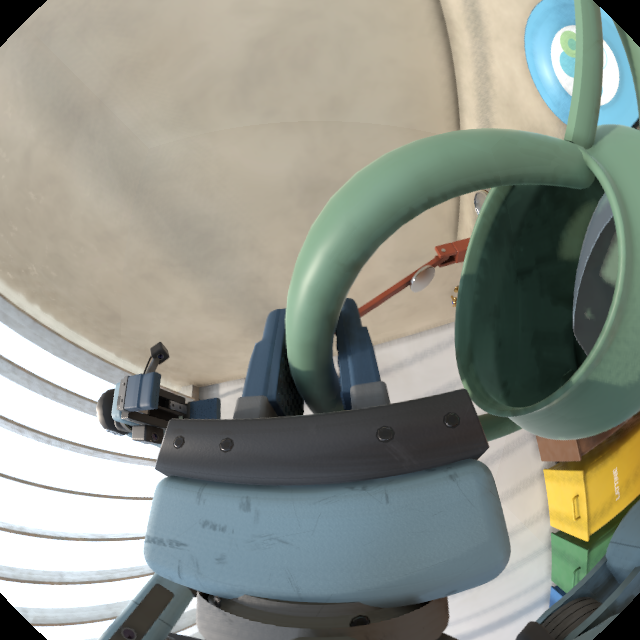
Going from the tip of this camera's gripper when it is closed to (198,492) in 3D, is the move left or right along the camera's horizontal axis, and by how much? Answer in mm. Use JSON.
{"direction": "left", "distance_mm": 31}

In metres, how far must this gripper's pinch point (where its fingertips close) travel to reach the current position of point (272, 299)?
0.793

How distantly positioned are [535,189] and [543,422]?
0.138 meters

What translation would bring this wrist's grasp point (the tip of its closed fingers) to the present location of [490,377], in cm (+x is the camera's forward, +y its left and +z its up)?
(1.7, -12.2, -3.4)

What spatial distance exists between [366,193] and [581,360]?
303 mm

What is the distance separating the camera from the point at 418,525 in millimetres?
37

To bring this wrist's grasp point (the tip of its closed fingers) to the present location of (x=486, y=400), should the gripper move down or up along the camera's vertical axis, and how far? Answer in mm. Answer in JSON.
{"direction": "down", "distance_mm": 37}

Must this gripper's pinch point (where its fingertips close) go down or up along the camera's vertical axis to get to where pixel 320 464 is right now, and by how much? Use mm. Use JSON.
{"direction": "down", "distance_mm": 28}

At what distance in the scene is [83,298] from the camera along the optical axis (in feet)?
2.289

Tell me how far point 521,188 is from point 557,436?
0.456ft

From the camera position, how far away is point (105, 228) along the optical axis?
0.504m

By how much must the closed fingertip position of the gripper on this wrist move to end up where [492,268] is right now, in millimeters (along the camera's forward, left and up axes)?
(6, -114, 40)

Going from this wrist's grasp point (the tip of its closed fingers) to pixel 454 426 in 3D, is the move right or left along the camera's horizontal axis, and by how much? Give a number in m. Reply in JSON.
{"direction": "right", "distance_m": 0.035}

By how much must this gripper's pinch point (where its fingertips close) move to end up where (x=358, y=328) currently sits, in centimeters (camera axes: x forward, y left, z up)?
(-3.2, -1.6, 0.3)

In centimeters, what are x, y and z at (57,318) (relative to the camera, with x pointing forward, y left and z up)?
(74.6, 126.1, 0.7)

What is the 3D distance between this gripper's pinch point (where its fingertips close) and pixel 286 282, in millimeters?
725

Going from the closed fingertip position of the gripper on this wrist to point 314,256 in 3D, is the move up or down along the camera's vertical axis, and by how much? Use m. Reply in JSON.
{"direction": "up", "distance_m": 0.023}

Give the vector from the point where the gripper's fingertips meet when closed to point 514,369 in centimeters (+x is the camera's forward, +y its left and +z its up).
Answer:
(3.7, -16.6, -3.6)

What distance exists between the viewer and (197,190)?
0.502m

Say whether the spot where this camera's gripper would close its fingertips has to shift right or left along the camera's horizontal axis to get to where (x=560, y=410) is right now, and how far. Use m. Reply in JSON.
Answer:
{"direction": "right", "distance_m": 0.105}
